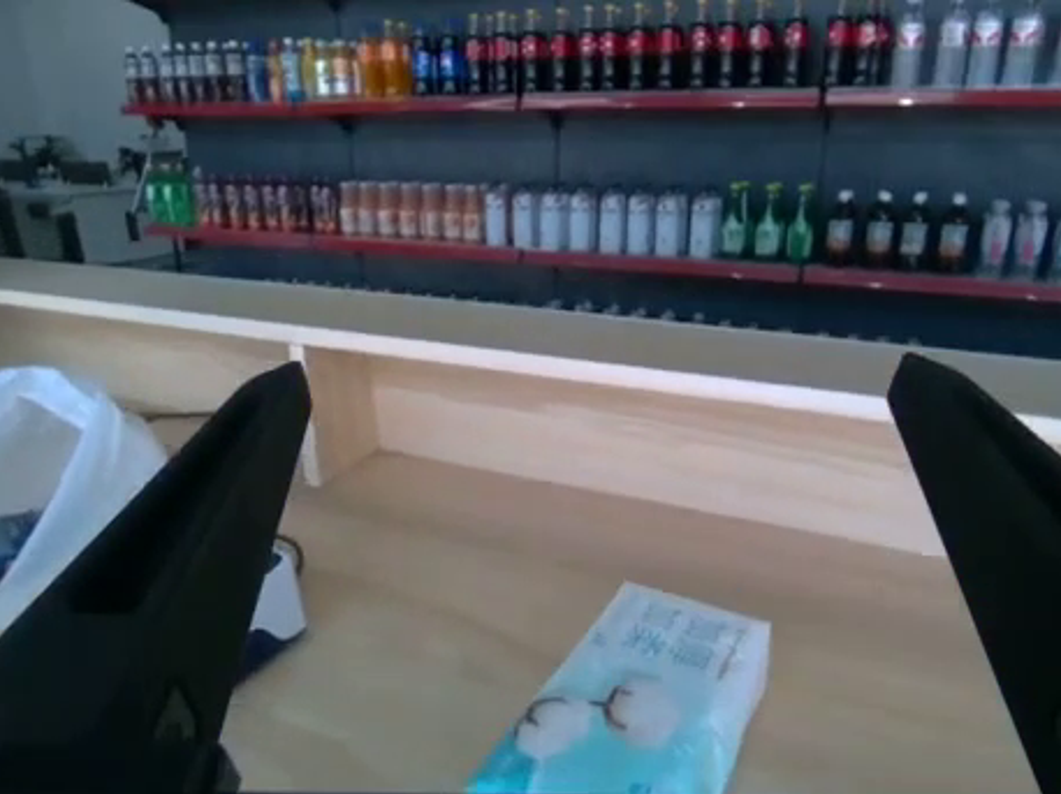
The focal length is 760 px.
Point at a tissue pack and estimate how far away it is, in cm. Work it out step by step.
Position in the image: (631, 728)
Opposite edges: (546, 686), (739, 743)
Apparent size = √((739 - 546)² + (743 - 686)²) = 201 px
Real size ≈ 11.1 cm
Distance = focal length · real size / apparent size = 760 · 11.1 / 201 = 42.0 cm
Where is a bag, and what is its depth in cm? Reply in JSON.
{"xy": [12, 443], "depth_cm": 63.6}
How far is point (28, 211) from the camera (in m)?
4.446
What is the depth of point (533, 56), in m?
2.162
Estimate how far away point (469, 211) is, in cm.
241.7
